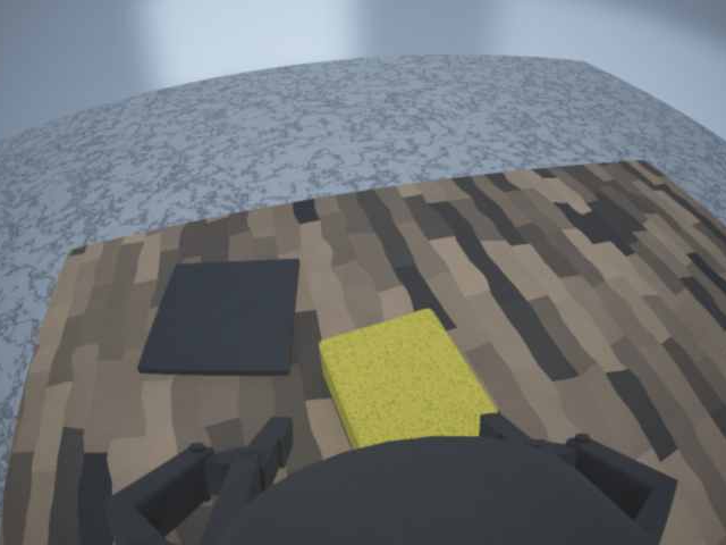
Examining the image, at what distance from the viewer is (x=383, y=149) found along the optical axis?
2.441 m

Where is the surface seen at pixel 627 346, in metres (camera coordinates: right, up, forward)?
(0.196, -0.055, 0.262)

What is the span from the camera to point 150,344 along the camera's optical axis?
0.264 meters

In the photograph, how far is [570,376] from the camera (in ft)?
0.813

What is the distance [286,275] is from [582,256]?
257 millimetres

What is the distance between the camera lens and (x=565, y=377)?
0.247 meters

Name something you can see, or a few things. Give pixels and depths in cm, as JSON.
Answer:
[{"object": "sponge", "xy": [402, 382], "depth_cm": 20.7}, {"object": "tile", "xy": [225, 320], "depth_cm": 28.1}]

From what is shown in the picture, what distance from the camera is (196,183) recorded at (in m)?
2.204

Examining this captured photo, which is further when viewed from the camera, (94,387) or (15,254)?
(15,254)

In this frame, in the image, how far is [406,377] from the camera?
0.209m

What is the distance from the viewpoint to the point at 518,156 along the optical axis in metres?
2.403

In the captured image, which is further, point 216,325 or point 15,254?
point 15,254

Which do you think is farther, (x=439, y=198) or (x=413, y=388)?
(x=439, y=198)

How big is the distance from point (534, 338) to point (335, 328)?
0.460 feet

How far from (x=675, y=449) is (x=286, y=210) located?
377 millimetres

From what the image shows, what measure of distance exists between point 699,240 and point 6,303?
240.8 centimetres

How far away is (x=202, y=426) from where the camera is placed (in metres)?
0.226

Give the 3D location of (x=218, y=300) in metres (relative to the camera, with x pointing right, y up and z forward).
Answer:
(-0.107, -0.021, 0.296)
